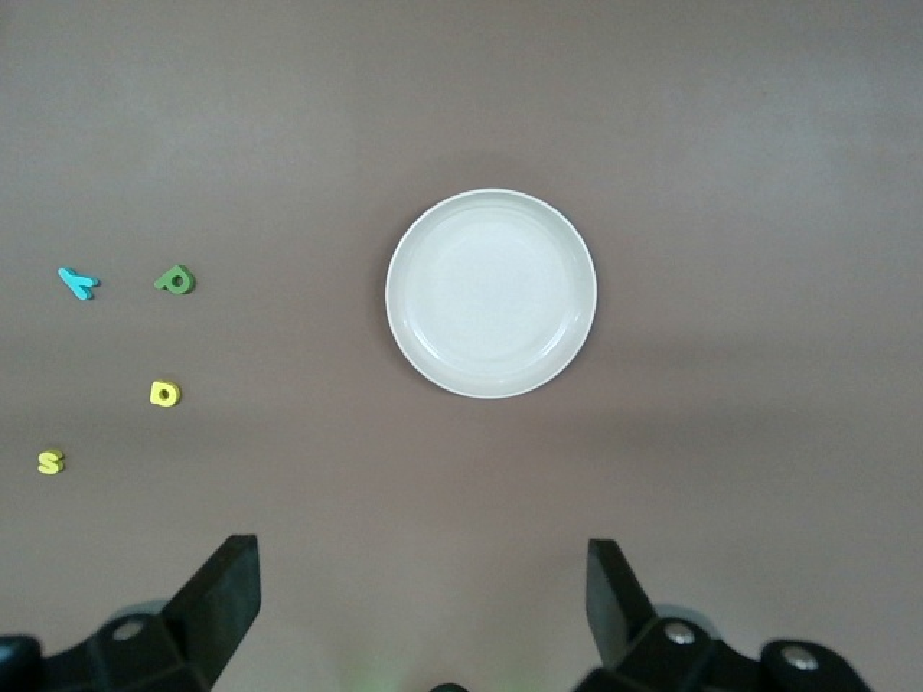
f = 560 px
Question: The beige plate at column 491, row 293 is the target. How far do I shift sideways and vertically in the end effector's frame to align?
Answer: Right: 4.0 centimetres, up: 6.9 centimetres.

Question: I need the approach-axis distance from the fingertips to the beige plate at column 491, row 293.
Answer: 39.0 centimetres.

